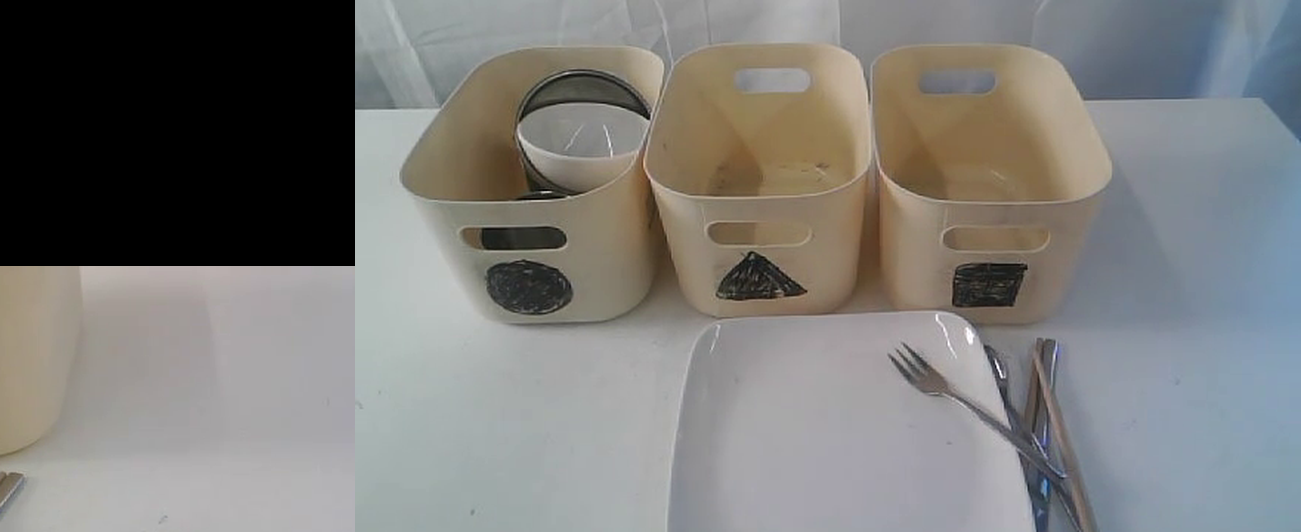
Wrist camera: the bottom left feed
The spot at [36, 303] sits 35.3 centimeters from the camera.
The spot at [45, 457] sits 39.0 centimeters from the camera.
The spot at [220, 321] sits 53.0 centimeters from the camera.
